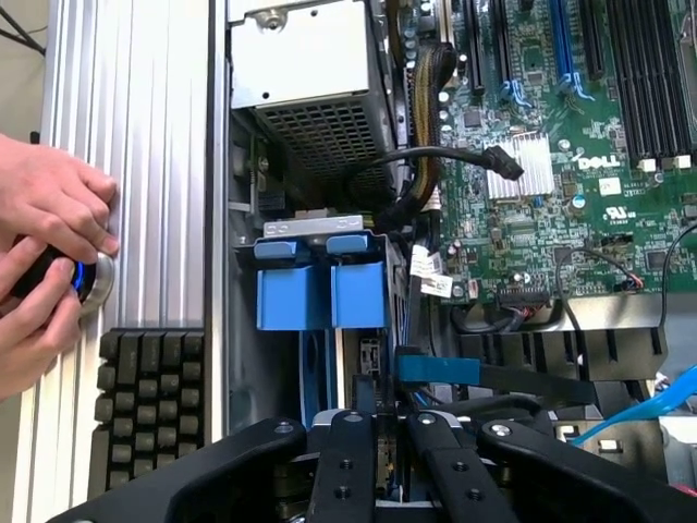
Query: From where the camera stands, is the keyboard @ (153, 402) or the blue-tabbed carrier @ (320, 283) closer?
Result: It looks like the blue-tabbed carrier is nearer.
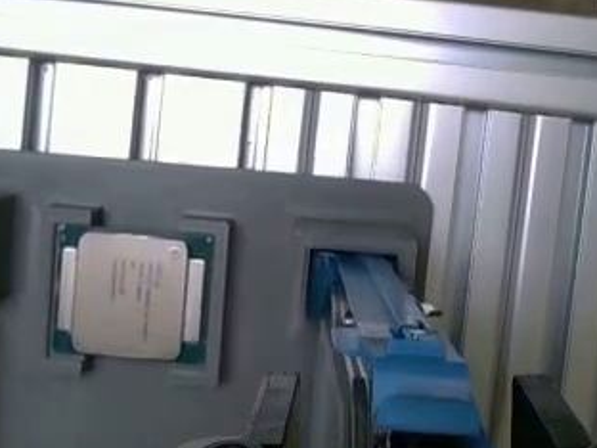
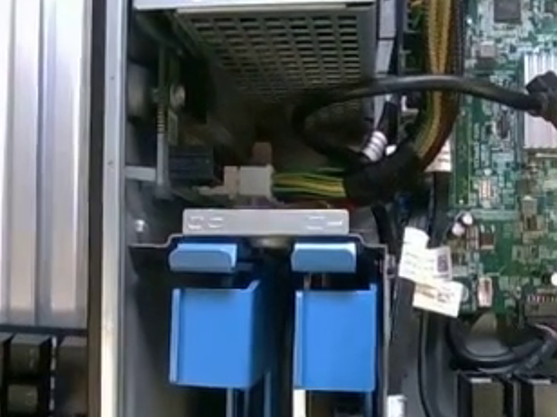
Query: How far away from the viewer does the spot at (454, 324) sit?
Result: About 30.9 cm from the camera.
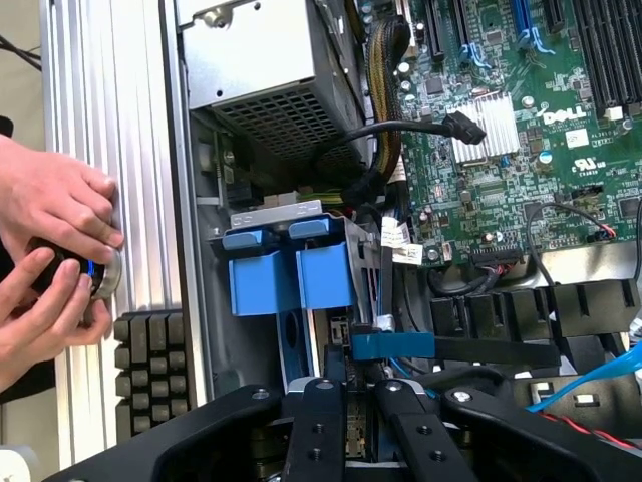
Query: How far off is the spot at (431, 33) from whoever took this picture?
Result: That's 29.2 cm.
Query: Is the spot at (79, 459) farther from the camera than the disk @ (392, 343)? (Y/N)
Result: Y
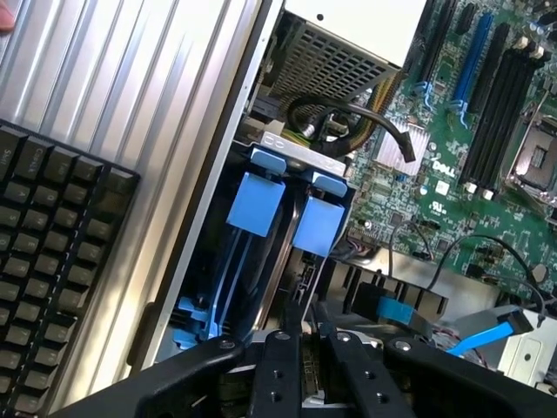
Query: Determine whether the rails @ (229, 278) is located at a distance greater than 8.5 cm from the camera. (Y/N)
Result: Y
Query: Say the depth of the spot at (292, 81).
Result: Roughly 22.4 cm from the viewpoint.
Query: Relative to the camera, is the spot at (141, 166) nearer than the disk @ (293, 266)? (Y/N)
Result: N
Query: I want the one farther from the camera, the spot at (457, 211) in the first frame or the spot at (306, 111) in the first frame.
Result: I think the spot at (457, 211) in the first frame.
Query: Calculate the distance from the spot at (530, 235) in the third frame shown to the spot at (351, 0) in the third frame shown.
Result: Around 16.9 cm.
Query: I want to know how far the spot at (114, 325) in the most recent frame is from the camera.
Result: Somewhere near 29.6 cm.
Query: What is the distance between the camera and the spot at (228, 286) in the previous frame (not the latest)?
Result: It's roughly 19.8 cm from the lens.
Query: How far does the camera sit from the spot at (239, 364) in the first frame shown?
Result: Approximately 18.7 cm.
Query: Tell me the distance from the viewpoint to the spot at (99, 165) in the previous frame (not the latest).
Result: 40.4 cm, roughly.
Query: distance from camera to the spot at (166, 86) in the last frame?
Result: Its depth is about 29.6 cm.
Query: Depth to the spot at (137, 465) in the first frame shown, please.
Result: About 31.3 cm.
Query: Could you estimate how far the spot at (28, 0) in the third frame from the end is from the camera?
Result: Maybe 37.4 cm.
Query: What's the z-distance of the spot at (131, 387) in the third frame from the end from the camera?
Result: Estimated at 18.6 cm.
